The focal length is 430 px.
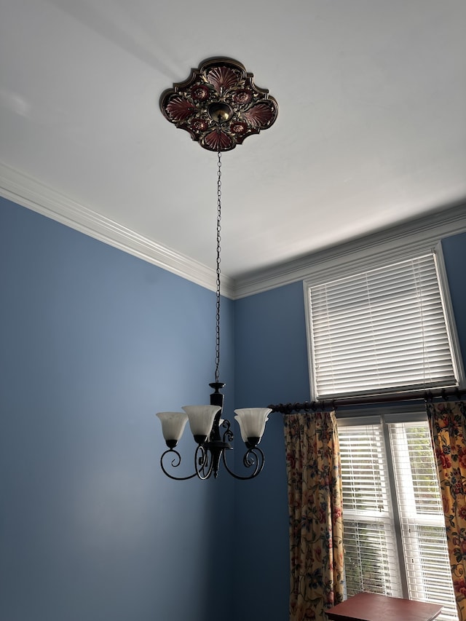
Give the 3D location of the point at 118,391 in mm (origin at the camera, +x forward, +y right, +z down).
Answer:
(2705, -715, 504)

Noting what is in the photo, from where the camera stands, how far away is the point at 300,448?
297 cm

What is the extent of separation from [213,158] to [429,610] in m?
2.54

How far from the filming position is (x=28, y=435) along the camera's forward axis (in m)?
2.20

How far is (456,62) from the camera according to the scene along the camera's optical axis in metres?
1.77

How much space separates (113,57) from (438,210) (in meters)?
2.10

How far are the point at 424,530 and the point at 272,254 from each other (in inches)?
82.1

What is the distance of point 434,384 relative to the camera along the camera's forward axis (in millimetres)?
2604

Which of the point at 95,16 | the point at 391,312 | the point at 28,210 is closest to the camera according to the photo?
the point at 95,16

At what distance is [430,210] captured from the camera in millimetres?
2785

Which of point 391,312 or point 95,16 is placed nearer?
point 95,16

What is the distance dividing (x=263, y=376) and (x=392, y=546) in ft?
4.71

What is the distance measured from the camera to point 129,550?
2535 millimetres

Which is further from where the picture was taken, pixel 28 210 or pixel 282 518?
pixel 282 518

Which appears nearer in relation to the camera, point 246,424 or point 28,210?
point 246,424

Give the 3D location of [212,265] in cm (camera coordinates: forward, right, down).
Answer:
(357, -17, -37)

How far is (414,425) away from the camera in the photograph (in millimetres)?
2658

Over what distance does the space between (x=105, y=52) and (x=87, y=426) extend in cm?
188

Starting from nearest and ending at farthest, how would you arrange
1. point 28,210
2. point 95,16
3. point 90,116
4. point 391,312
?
1. point 95,16
2. point 90,116
3. point 28,210
4. point 391,312

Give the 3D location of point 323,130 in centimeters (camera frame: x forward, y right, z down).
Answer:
(212, 44, -88)

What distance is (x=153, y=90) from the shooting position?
1.90 metres

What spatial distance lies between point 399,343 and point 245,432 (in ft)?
5.07

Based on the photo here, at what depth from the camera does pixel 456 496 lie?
2.30 m
